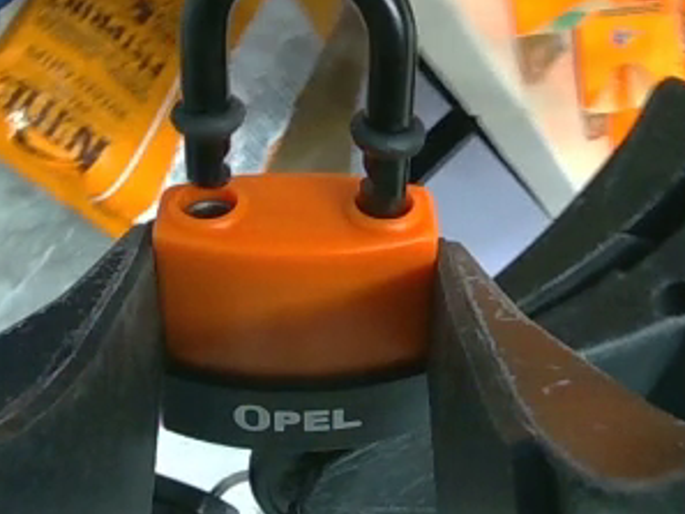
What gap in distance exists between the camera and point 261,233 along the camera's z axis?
0.13 meters

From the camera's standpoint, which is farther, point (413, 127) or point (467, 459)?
point (413, 127)

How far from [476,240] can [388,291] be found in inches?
25.03

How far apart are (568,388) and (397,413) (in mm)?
58

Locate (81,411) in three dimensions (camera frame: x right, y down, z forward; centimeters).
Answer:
(-2.5, 1.5, 8.9)

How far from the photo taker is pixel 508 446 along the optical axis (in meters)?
0.08

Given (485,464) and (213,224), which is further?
(213,224)

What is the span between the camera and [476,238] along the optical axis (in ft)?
2.49

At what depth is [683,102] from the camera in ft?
0.65

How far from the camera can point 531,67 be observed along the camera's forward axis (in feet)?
1.14

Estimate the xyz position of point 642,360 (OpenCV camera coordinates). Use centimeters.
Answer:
(5.9, 2.0, 18.0)

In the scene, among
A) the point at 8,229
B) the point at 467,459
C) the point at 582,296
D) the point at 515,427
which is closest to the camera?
the point at 515,427

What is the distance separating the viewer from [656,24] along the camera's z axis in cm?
42.0

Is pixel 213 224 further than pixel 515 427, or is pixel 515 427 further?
pixel 213 224

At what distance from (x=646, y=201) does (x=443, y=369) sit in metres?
0.09

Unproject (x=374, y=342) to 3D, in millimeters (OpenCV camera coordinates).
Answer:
(5, 12, 135)

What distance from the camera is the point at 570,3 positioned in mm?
319

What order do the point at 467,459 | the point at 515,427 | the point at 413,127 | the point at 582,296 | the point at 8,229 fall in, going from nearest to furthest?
1. the point at 515,427
2. the point at 467,459
3. the point at 413,127
4. the point at 582,296
5. the point at 8,229

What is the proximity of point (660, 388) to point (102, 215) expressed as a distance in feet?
0.93

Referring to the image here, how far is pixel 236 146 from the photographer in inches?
18.35

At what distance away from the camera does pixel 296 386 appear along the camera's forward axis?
0.14 metres

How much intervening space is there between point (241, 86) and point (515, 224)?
0.35m
